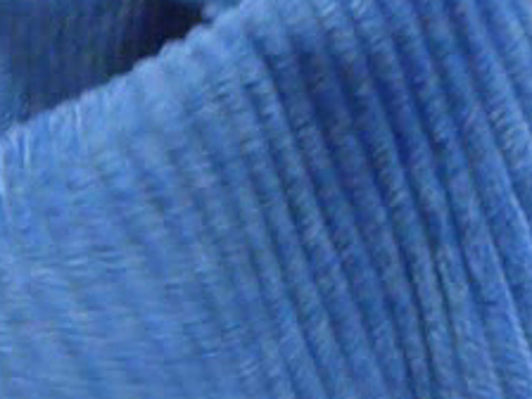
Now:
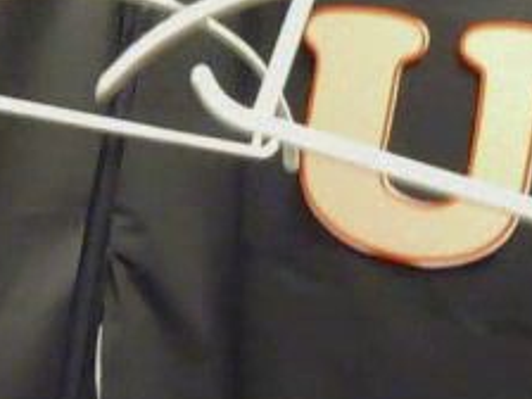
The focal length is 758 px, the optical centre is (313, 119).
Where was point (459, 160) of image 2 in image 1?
hidden
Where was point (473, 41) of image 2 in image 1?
out of view
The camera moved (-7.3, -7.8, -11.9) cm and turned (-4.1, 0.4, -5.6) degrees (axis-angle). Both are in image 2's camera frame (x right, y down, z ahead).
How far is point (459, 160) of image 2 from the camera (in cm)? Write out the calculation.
Same point in image 1: hidden, so can't triangulate
Depth ≈ 82.5 cm
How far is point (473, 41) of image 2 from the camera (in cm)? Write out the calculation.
Same point in image 1: out of view, so can't triangulate
Depth ≈ 83.2 cm
